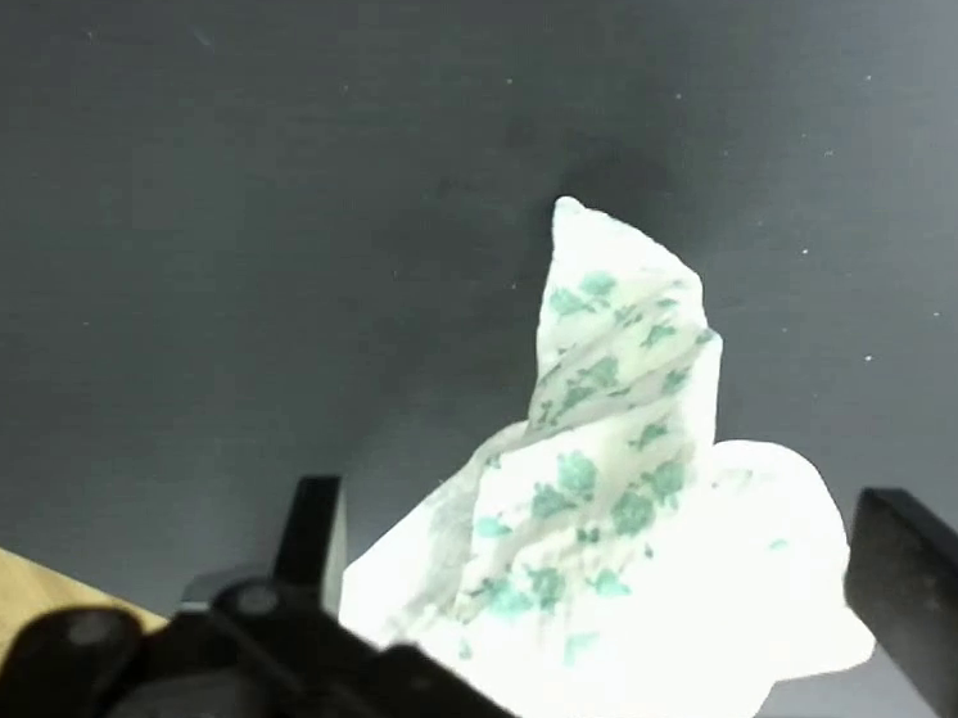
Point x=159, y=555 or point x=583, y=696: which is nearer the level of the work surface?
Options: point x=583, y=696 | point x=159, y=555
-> point x=159, y=555
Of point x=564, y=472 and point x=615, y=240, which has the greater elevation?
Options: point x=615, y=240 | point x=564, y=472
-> point x=564, y=472
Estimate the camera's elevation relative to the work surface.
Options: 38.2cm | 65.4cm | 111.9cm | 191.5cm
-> 38.2cm
